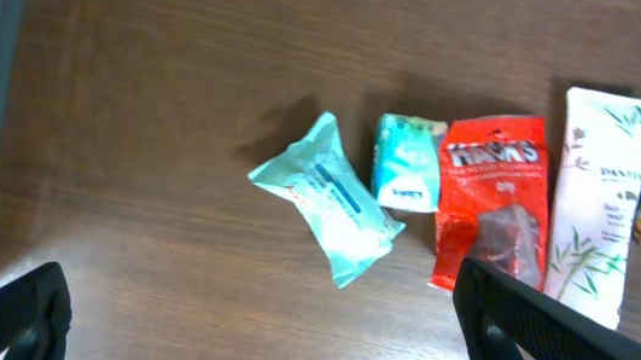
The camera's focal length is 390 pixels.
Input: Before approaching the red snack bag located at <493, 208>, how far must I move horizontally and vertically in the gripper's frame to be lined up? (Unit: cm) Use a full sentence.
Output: The in-plane displacement from the gripper axis to the red snack bag located at <493, 208> amounts to 17.9 centimetres to the right and 10.7 centimetres down.
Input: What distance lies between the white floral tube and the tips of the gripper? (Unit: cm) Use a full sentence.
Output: From the end effector fingertips to the white floral tube it is 35.5 centimetres.
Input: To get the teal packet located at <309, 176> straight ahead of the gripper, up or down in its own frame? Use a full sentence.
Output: For pointing at the teal packet located at <309, 176>, the required vertical shift in the tool frame is down.
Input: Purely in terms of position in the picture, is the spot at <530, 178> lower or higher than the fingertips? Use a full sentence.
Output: In the picture, the spot at <530, 178> appears higher than the fingertips.
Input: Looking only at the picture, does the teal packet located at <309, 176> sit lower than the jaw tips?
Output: No.
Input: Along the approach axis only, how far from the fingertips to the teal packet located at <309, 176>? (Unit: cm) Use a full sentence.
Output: The along-axis distance from the fingertips to the teal packet located at <309, 176> works out to 19.4 centimetres.
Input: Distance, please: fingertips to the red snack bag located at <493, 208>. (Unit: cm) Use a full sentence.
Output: The red snack bag lies roughly 27.6 centimetres from the fingertips.
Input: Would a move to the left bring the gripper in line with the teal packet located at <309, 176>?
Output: no
